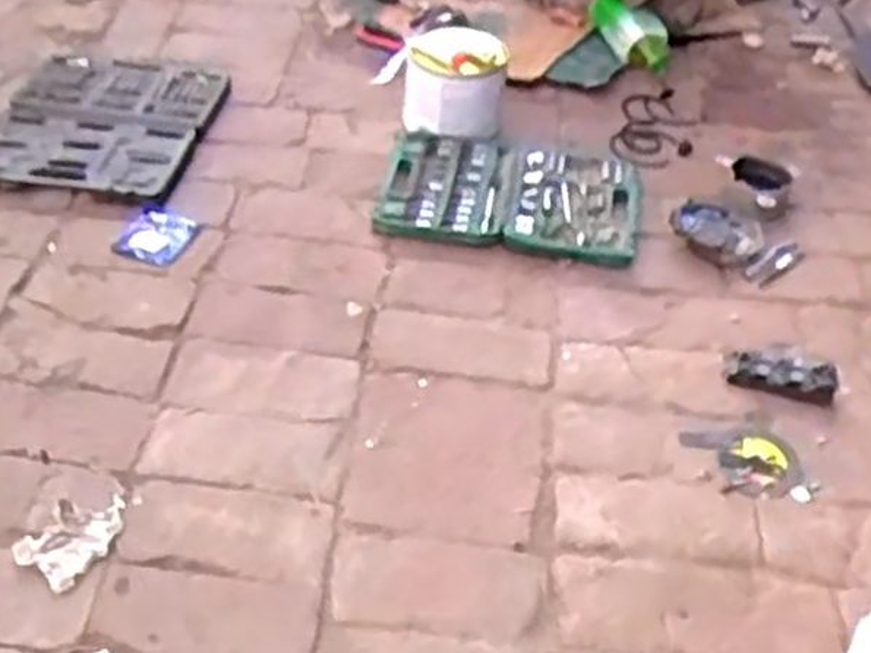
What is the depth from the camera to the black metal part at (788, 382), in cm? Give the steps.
Edge pixels: (724, 362), (839, 386)
Physical size across the view: about 14.9 cm
Size in the image = sqrt((839 - 724)^2 + (386 - 362)^2) = 117 px
Focal length: about 1070 px
Depth = focal length * physical size / size in the image = 1070 * 14.9 / 117 = 136.3 cm
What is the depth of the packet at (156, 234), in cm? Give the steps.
Edge pixels: (112, 250), (200, 227)
Physical size across the view: about 13.3 cm
Size in the image = sqrt((200 - 112)^2 + (250 - 227)^2) = 91 px
Depth = focal length * physical size / size in the image = 1070 * 13.3 / 91 = 156.4 cm
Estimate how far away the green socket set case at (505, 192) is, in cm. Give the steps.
Edge pixels: (384, 179), (640, 215)
Physical size across the view: about 39.5 cm
Size in the image = sqrt((640 - 384)^2 + (215 - 179)^2) = 259 px
Depth = focal length * physical size / size in the image = 1070 * 39.5 / 259 = 163.2 cm
